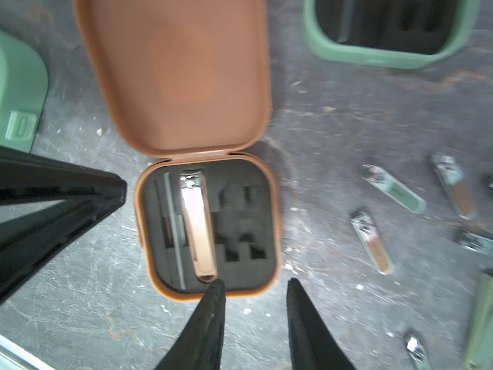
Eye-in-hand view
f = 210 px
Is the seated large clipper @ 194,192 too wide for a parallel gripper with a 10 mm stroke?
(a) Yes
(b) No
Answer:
a
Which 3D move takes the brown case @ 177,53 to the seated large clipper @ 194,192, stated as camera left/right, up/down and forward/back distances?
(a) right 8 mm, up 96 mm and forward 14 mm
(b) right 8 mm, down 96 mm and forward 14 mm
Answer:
b
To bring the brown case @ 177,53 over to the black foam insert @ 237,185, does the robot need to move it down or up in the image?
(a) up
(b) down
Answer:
b
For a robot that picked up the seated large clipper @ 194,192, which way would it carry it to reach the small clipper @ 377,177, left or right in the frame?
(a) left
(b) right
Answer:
b
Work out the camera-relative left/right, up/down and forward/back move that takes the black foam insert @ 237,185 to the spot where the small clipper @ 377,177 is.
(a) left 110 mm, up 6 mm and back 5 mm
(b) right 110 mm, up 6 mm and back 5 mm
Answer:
b
